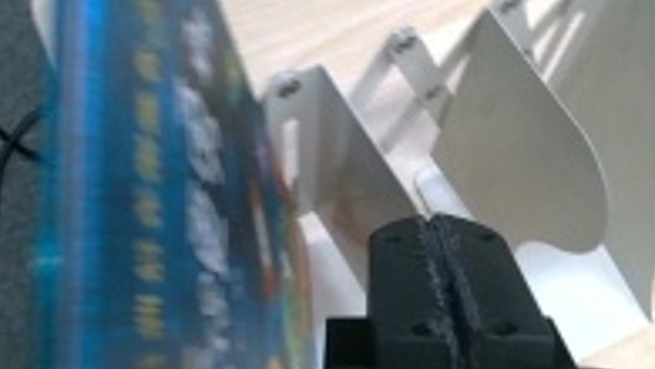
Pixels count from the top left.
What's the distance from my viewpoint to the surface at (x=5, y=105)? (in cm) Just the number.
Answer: 116.8
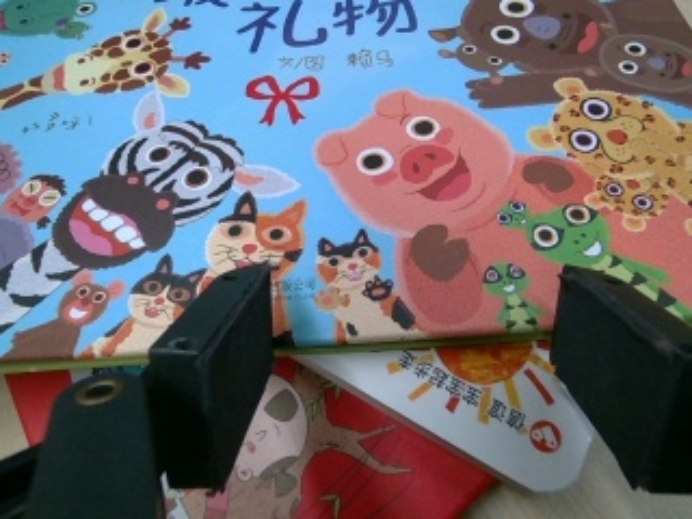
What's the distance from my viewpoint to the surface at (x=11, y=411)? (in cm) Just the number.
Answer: 13.7
